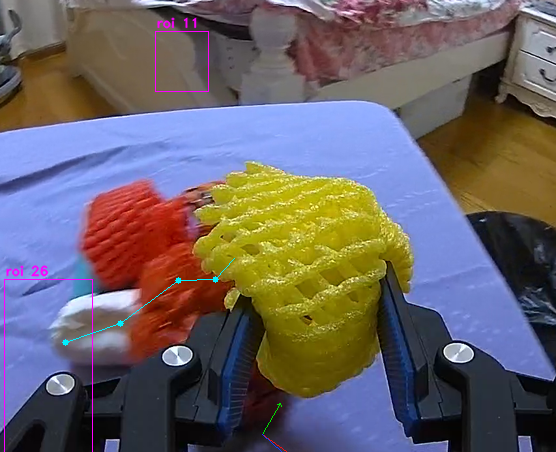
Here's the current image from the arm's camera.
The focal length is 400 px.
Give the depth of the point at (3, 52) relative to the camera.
Depth: 1.781 m.

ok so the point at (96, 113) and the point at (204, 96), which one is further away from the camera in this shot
The point at (96, 113), it's more distant.

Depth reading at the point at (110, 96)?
That's 1.738 m.

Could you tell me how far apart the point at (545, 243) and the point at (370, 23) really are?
I'd say 0.679 m.

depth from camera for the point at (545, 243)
Roughly 0.470 m from the viewpoint.

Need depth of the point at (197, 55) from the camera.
It's 0.949 m away.

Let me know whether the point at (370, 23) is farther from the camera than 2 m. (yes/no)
no

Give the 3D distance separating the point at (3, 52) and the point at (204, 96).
approx 1.760 m

